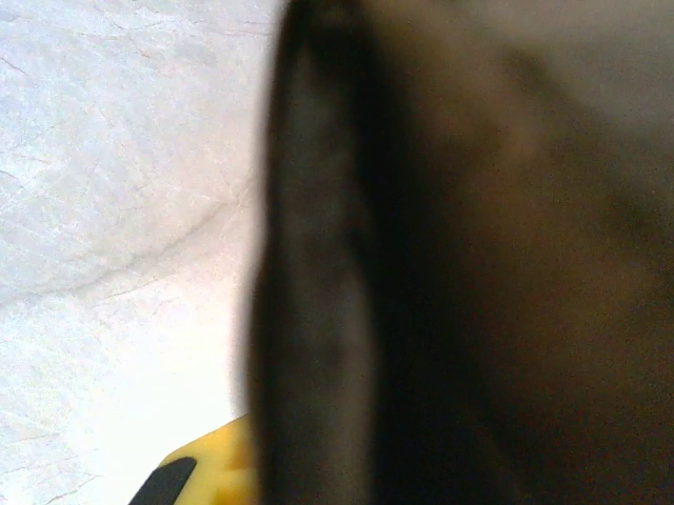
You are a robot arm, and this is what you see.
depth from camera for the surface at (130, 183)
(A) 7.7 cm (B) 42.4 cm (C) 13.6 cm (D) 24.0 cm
D
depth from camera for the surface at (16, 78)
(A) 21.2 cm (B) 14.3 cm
A
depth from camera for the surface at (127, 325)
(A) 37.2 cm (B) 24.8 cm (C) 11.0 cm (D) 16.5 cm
B
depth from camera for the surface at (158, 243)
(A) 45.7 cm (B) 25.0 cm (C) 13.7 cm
B
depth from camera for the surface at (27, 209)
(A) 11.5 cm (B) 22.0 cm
B
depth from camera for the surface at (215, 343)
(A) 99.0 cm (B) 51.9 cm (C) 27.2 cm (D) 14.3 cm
C
